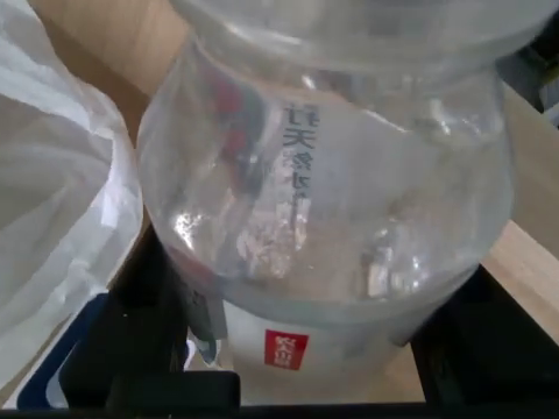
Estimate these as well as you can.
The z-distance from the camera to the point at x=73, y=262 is 11.9 inches.
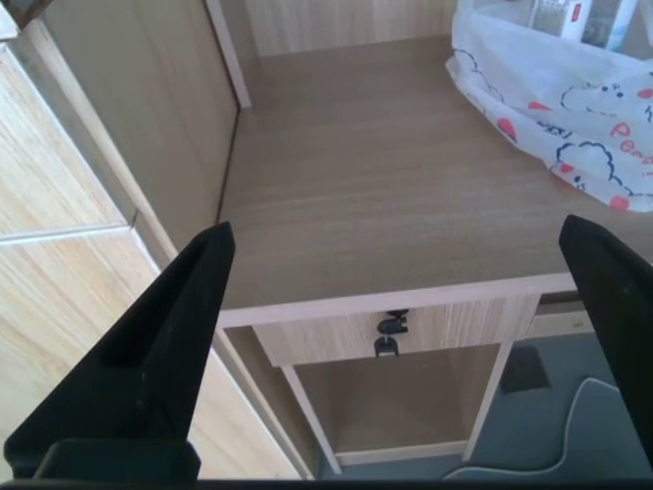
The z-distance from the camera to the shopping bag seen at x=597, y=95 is 14.1 inches.
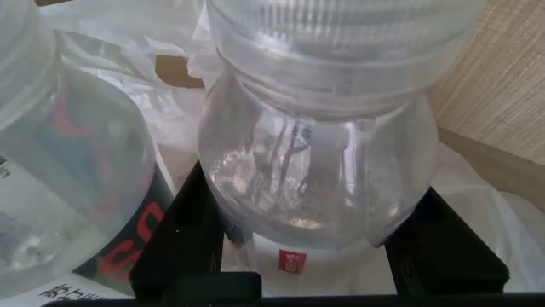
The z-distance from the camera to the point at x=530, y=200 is 9.7 inches.
